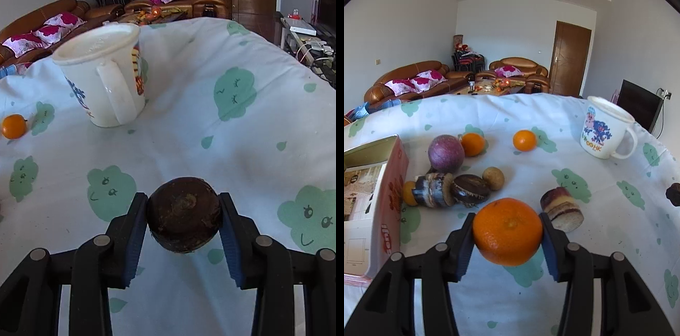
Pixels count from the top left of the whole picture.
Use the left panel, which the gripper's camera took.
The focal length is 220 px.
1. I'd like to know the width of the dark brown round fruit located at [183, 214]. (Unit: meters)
0.040 m.
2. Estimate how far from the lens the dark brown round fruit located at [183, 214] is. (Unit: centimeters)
10.1 cm.
